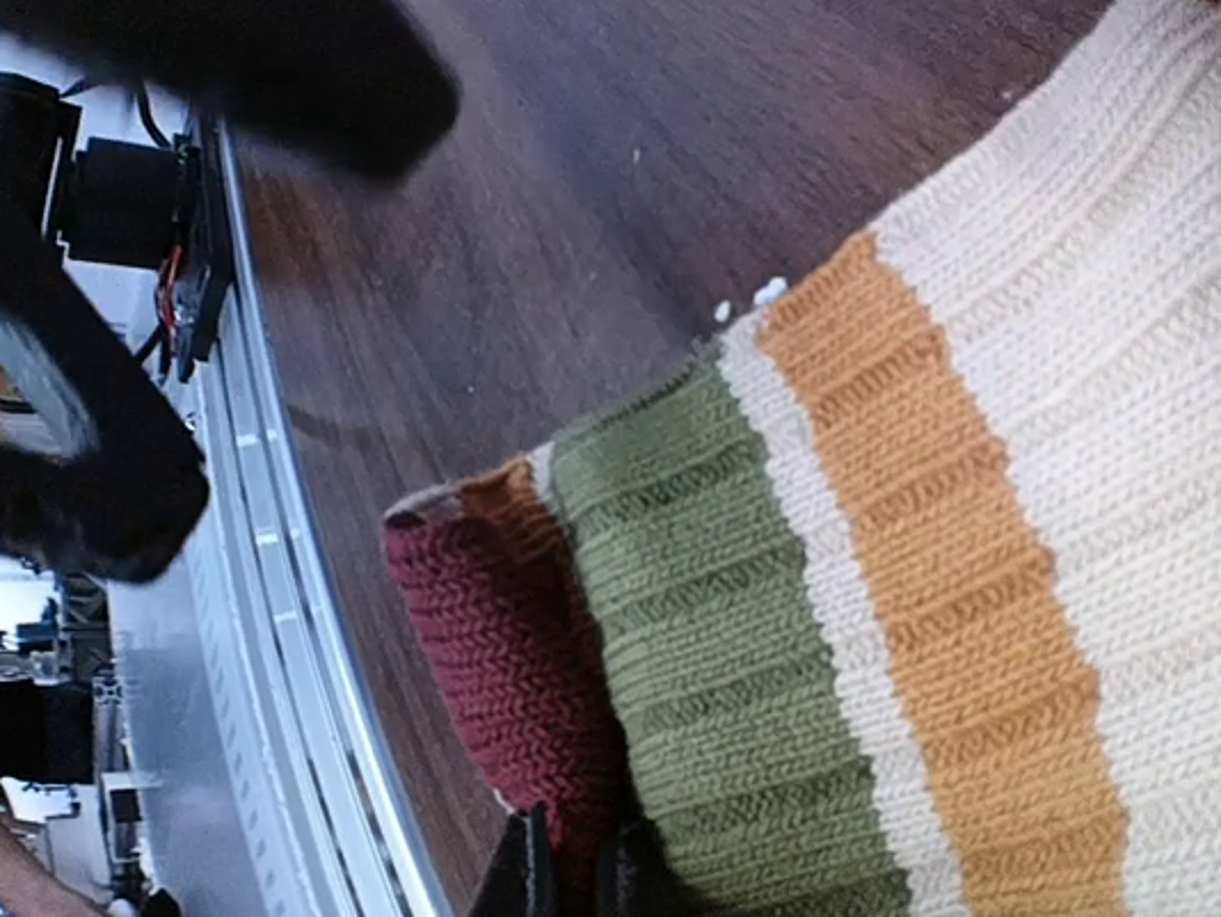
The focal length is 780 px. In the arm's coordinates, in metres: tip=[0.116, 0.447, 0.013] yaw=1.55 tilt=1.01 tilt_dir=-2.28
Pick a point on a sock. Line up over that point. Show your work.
Sock: pixel (929, 559)
Going straight down, the gripper lands at: (604, 834)
Offset right in the picture ≈ 0.046 m
Offset up in the picture ≈ 0.037 m
Picture right, in the arm's axes = (cos(yaw), sin(yaw)) = (cos(1.55), sin(1.55)) = (0.021, 1.000)
Picture up, in the arm's axes = (-sin(yaw), cos(yaw)) = (-1.000, 0.021)
Move = offset right · picture right + offset up · picture up = 0.046 · (0.021, 1.000) + 0.037 · (-1.000, 0.021) = (-0.036, 0.047) m
Goal = tip + move = (0.116, 0.447) + (-0.036, 0.047) = (0.080, 0.494) m
Length of the move = √((-0.036)² + 0.047²) = 0.059 m
Lined up to begin with (within 0.02 m)? 0.059 ≥ 0.02, so no
